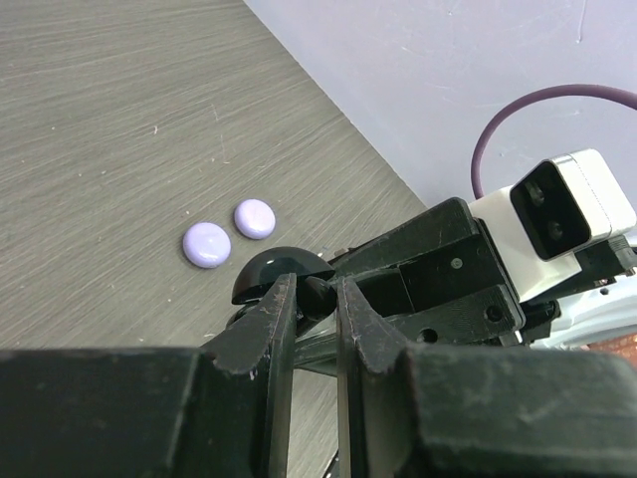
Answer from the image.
What's the z-distance of the point at (x=313, y=329) from the camera (cm)? A rough figure will do. 17 cm
I need to know: is the point at (x=414, y=67) nearer the camera than the point at (x=461, y=228) is? no
Is the distance from the camera to the point at (x=141, y=157) greater than the distance to the point at (x=488, y=111)? no
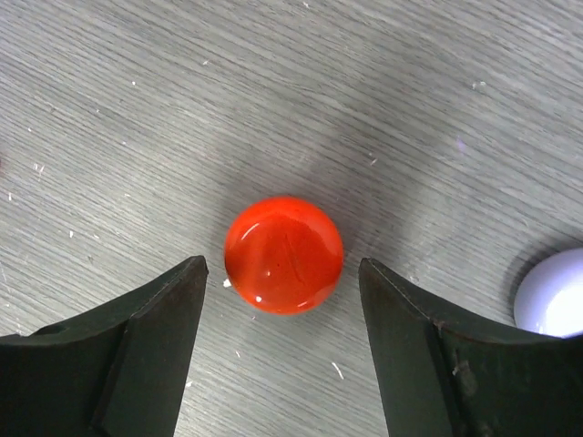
What's the z-distance of the point at (x=327, y=267) from the camera (cm)? A rough figure will do. 14 cm
I need to know: is the point at (x=133, y=350) nearer the camera than the point at (x=189, y=393) is? yes
Is the distance from the camera to the point at (x=155, y=25) greater than the distance to the point at (x=397, y=399)? yes
